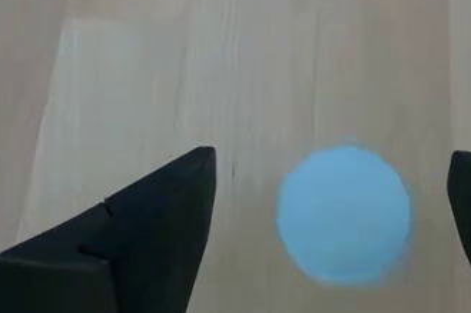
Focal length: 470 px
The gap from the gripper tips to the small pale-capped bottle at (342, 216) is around 0.8 inches.
